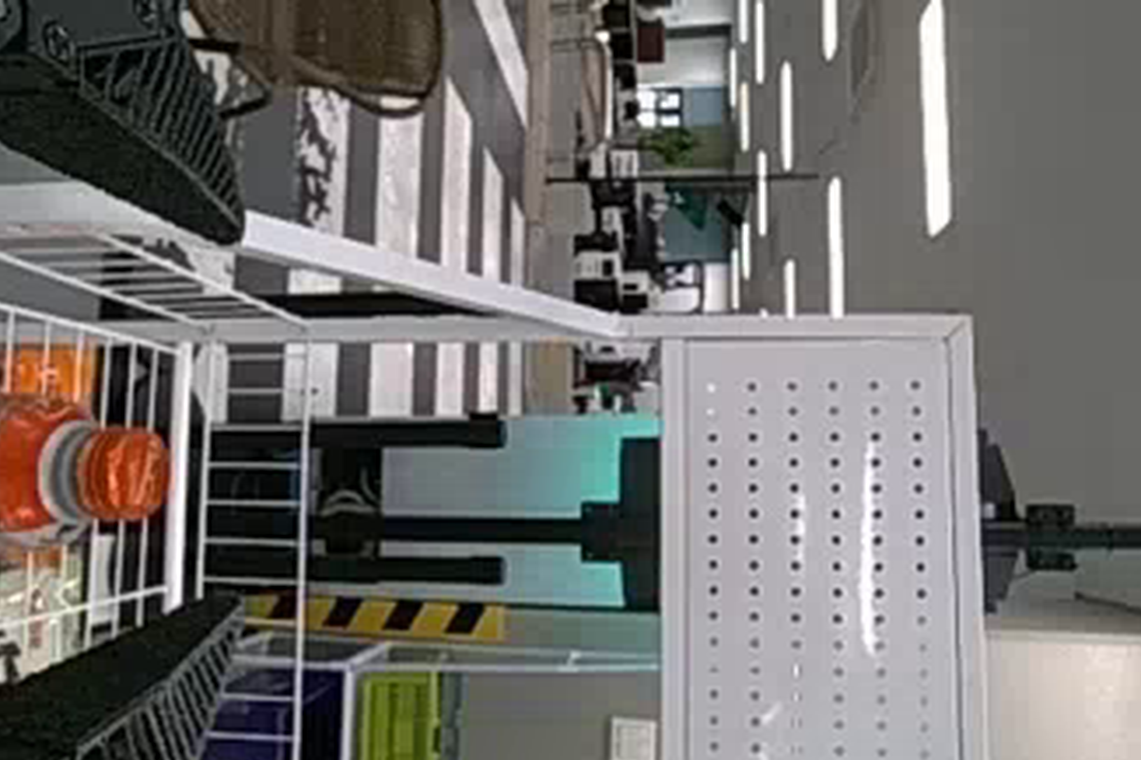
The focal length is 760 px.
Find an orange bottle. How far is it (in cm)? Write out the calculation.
Location: (22, 471)
Edge pixels: (36, 397), (36, 548)
Size in pixels = 548 − 397 = 151 px
Real size ≈ 6.2 cm
Depth = focal length × real size / size in pixels = 760 × 6.2 / 151 = 31.2 cm
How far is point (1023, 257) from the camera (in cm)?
303.6
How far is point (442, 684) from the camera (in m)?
1.90
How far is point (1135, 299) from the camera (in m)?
2.40
